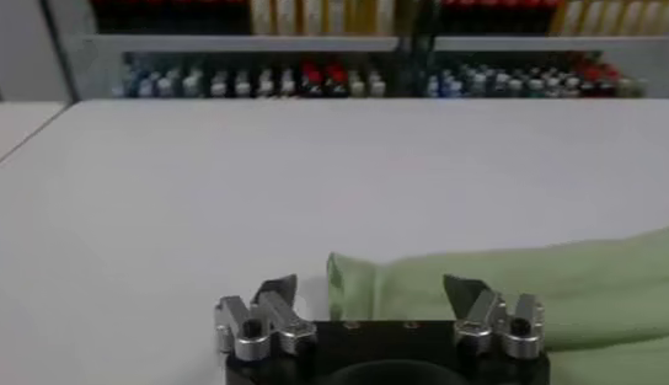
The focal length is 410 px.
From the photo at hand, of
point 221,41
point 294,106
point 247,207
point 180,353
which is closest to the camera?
point 180,353

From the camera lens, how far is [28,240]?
1.061 feet

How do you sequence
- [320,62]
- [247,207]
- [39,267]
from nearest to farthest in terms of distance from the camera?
[39,267]
[247,207]
[320,62]

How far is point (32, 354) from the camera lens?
24.0 cm

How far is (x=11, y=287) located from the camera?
28.4cm

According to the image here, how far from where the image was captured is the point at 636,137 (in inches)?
20.14

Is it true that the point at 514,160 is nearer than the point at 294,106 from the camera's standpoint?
Yes

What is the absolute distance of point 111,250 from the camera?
12.37 inches

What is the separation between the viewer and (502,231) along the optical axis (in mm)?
346

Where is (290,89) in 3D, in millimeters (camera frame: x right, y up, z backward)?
(-135, 323, -1265)

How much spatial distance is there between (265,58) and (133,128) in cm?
103.5

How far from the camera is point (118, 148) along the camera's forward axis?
17.61 inches

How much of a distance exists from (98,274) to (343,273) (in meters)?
0.174

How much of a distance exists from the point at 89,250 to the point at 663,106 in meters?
0.786

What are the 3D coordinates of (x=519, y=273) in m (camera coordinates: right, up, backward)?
(0.139, -0.061, -0.298)

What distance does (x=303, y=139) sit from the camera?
1.564 feet

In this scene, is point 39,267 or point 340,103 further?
point 340,103

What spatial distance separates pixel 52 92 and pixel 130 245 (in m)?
1.751

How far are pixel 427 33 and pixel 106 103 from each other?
89.0 cm

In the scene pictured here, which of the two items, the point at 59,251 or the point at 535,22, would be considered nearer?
the point at 59,251

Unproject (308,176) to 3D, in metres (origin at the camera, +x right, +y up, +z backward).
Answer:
(-0.026, 0.016, -0.410)

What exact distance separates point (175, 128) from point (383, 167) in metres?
0.256

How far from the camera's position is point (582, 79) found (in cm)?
138.5
